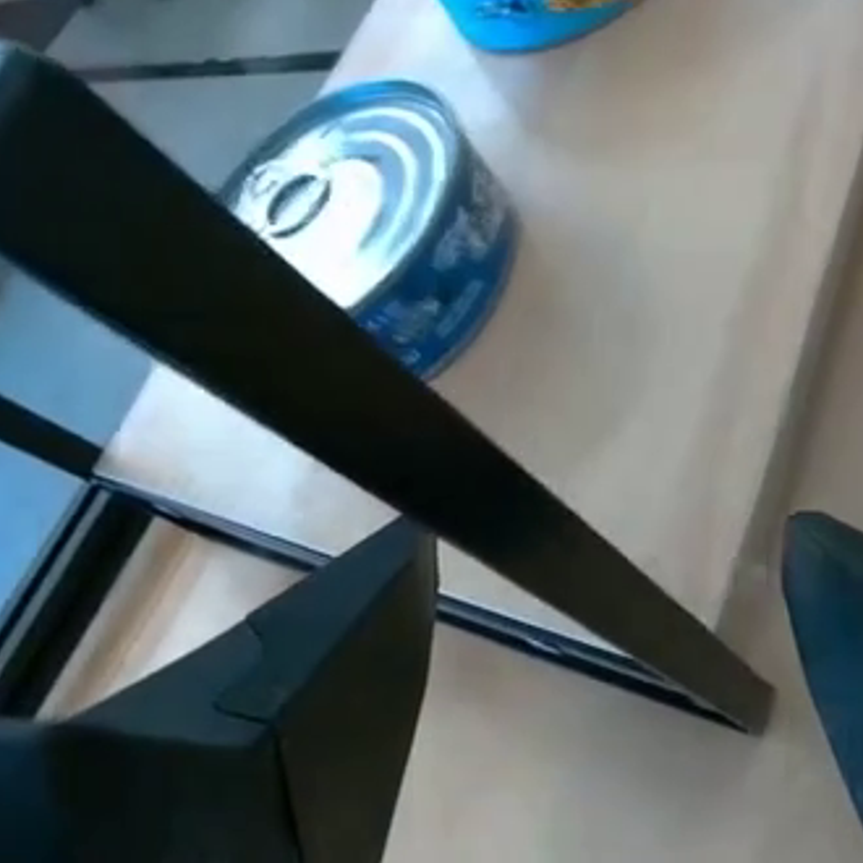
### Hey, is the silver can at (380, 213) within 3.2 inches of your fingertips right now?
no

